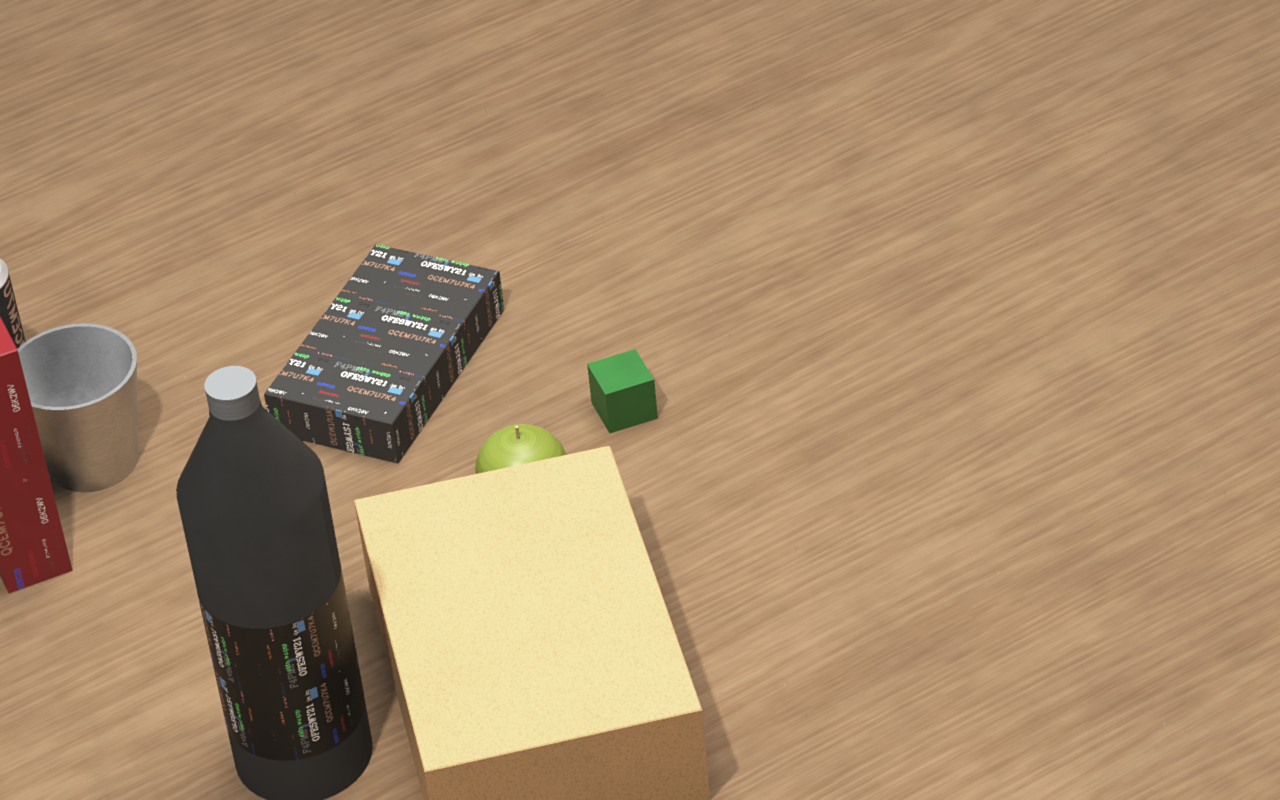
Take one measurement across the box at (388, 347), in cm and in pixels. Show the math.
True size ≈ 10.9 cm
Edges: (329, 306), (449, 389)
Apparent size = √((449 − 329)² + (389 − 306)²) = 146 px
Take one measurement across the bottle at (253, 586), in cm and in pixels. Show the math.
True size ≈ 8.6 cm
Edges: (198, 597), (341, 571)
Apparent size = √((341 − 198)² + (597 − 571)²) = 145 px
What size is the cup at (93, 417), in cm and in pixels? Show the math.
True size ≈ 11.5 cm
Edges: (70, 325), (110, 486)
Apparent size = √((110 − 70)² + (486 − 325)²) = 166 px
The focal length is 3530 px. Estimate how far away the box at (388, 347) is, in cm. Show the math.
Depth = focal length × true size ÷ apparent size = 3530 × 10.9 ÷ 146 = 263.5 cm
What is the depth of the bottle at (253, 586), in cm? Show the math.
Depth = focal length × true size ÷ apparent size = 3530 × 8.6 ÷ 145 = 209.4 cm
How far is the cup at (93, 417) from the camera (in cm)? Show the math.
Depth = focal length × true size ÷ apparent size = 3530 × 11.5 ÷ 166 = 244.5 cm
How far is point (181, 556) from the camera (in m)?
2.387
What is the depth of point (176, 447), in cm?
247.2
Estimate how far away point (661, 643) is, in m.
2.176
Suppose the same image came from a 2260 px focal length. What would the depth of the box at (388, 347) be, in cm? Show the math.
Depth = focal length × true size ÷ apparent size = 2260 × 10.9 ÷ 146 = 168.7 cm
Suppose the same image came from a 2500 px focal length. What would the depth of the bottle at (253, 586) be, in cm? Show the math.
Depth = focal length × true size ÷ apparent size = 2500 × 8.6 ÷ 145 = 148.3 cm
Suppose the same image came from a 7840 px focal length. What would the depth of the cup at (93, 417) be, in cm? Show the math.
Depth = focal length × true size ÷ apparent size = 7840 × 11.5 ÷ 166 = 543.1 cm
